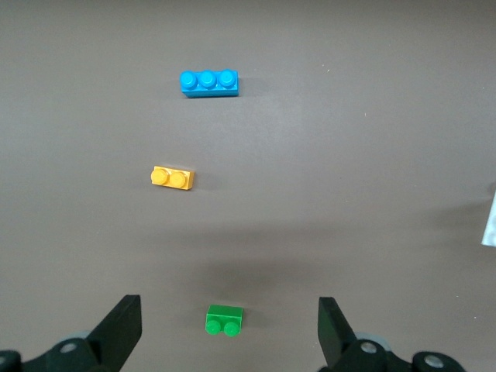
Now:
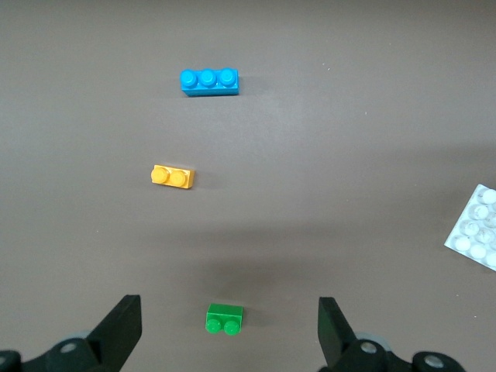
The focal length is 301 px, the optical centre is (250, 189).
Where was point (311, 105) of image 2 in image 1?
[310, 106]
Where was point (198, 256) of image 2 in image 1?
[198, 258]
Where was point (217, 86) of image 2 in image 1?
[217, 87]
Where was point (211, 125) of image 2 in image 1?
[210, 126]
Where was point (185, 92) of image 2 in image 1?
[185, 94]
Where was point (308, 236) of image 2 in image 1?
[307, 237]
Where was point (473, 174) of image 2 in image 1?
[474, 175]
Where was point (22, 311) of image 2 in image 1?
[22, 312]
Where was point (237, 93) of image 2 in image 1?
[237, 94]
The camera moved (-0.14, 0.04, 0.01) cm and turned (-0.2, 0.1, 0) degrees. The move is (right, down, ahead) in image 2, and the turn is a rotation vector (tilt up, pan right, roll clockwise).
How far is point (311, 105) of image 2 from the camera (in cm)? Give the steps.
Same point in image 1: (310, 106)
Lens distortion: small
Corrected for the turn = (310, 106) rotated by (0.2, -0.1, 0) degrees = (310, 105)
Parallax in x = 310 - 311 = -1 px, too small to triangulate
Depth ≈ 53.3 cm
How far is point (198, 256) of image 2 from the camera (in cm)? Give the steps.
Same point in image 1: (198, 258)
Lens distortion: small
Corrected for the turn = (198, 258) rotated by (0.2, -0.1, 0) degrees = (198, 257)
Parallax in y = 257 - 256 = 1 px, too small to triangulate
Depth ≈ 55.9 cm
